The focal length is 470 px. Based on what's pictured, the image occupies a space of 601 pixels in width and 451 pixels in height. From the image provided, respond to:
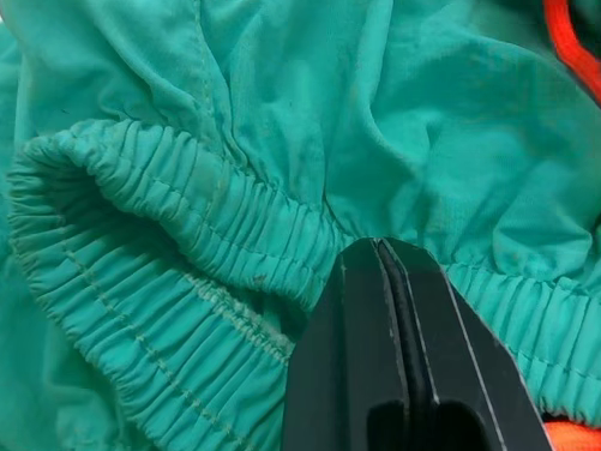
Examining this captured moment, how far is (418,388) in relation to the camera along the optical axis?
6.0 centimetres

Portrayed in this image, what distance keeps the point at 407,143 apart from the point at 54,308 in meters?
0.075

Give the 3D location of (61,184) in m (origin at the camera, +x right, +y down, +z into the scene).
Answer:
(-0.042, -0.007, 0.085)

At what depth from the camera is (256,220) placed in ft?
0.315

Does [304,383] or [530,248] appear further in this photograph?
[530,248]

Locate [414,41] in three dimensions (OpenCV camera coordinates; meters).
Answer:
(0.025, -0.041, 0.103)

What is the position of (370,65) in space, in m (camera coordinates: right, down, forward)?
(0.015, -0.034, 0.098)

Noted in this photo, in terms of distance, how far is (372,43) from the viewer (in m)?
0.099

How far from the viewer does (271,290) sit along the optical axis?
93 millimetres

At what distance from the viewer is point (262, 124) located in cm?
10.0

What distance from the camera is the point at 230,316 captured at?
0.298ft

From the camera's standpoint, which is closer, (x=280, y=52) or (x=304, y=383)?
(x=304, y=383)

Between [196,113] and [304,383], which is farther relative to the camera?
[196,113]

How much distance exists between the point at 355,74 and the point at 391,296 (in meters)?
0.051

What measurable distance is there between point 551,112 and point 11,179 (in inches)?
4.10

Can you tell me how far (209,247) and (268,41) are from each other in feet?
0.151

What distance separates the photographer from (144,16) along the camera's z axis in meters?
0.090

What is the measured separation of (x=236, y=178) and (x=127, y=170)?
2.1cm

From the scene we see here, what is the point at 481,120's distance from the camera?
10.2 centimetres

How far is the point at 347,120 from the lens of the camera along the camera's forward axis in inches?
3.94

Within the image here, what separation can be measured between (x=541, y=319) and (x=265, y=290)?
5.3 cm
